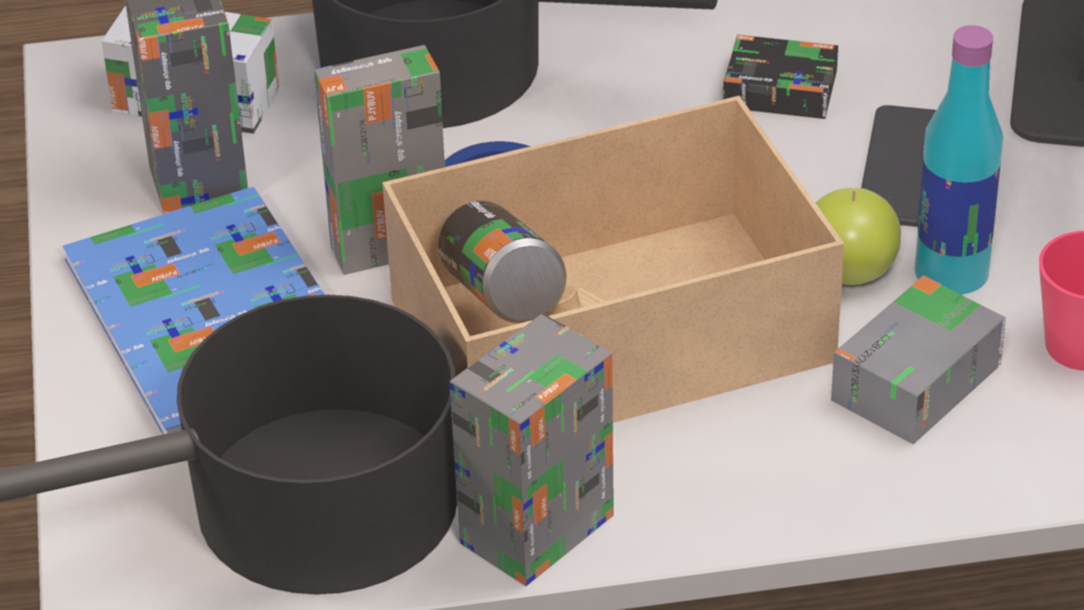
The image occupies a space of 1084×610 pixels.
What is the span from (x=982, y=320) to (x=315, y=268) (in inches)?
21.36

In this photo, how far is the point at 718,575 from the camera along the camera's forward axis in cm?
203.9

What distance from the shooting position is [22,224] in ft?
11.966

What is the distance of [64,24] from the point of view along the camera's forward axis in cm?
398.5

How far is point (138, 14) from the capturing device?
226.5 cm

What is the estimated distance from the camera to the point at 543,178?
224.1 cm

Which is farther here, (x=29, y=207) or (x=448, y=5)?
(x=448, y=5)

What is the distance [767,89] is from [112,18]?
5.806ft

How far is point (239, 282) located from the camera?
226.8 cm

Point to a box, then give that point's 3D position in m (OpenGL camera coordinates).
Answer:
[917, 359], at (0.283, -0.041, -2.125)

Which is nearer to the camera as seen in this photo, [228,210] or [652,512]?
[652,512]

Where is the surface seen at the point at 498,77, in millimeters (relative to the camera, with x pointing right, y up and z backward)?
(-38, 196, -2431)

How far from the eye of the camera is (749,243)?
2308 mm

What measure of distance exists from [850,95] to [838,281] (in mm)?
360

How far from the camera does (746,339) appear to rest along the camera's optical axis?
214.9 centimetres

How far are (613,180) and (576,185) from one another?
32 millimetres

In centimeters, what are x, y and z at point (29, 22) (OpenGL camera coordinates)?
(-72.3, 39.8, -399.0)

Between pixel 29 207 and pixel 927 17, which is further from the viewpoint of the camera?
pixel 927 17
